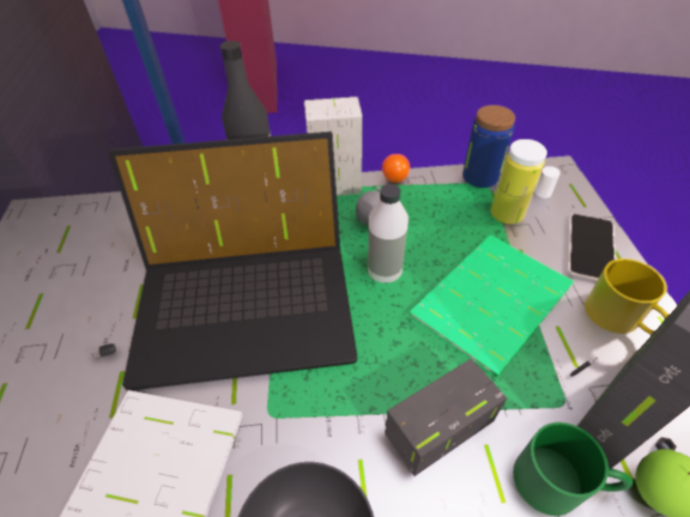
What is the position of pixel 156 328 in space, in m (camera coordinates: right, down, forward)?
(-0.288, 0.107, 0.709)

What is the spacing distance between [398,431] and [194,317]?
0.36m

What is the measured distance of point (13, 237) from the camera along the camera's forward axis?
867 mm

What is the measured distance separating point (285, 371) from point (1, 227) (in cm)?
64.4

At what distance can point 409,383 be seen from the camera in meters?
0.65

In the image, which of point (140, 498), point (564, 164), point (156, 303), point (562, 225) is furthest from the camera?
point (564, 164)

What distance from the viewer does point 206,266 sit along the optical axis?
794mm

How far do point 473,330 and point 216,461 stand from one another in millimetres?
403

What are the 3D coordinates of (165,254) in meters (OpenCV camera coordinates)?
(-0.300, -0.007, 0.782)

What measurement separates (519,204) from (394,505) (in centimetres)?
54.0

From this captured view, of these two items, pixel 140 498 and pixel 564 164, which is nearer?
pixel 140 498

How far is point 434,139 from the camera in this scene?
8.469 feet

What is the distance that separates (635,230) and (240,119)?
6.503 ft

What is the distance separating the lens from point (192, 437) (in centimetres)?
59.9

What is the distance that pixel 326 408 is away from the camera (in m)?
0.63

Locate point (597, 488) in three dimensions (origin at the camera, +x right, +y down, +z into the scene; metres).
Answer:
(0.267, 0.244, 0.484)

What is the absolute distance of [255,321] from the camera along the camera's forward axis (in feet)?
2.35

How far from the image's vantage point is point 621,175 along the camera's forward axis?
92.27 inches

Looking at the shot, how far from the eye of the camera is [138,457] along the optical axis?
0.58m

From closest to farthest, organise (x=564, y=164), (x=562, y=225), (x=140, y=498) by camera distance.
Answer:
1. (x=140, y=498)
2. (x=562, y=225)
3. (x=564, y=164)

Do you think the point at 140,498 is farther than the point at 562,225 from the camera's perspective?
No

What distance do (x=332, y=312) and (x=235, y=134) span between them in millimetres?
337
